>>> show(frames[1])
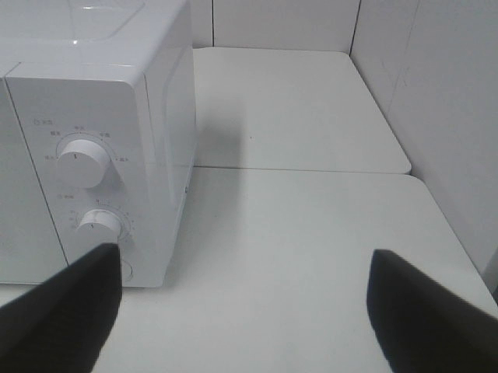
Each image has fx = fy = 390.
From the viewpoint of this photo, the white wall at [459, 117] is 20.3 inches away.
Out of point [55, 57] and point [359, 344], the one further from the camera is point [359, 344].
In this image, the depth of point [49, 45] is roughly 13.2 inches.
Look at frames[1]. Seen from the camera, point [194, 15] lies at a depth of 39.7 inches.
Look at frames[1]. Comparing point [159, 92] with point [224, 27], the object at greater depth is point [224, 27].
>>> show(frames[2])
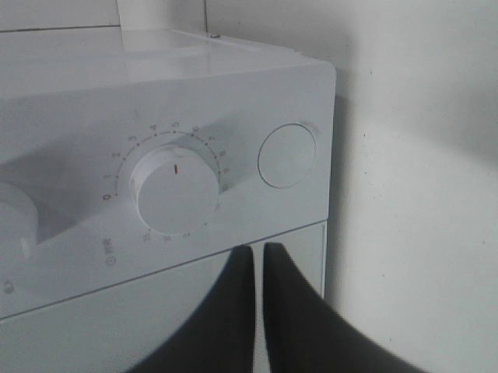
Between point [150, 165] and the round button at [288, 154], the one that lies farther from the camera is the round button at [288, 154].
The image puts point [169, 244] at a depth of 7.6 inches.
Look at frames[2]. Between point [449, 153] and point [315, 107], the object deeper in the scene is point [315, 107].
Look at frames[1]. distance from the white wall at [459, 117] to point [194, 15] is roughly 28.6 inches
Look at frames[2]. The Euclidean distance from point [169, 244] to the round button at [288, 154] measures 3.0 inches.
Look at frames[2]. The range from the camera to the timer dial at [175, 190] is 6.5 inches.
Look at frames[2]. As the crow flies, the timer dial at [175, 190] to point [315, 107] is 3.4 inches.
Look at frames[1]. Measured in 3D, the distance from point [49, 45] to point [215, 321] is 11.9 inches.
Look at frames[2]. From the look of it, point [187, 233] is 7.7 inches from the camera.
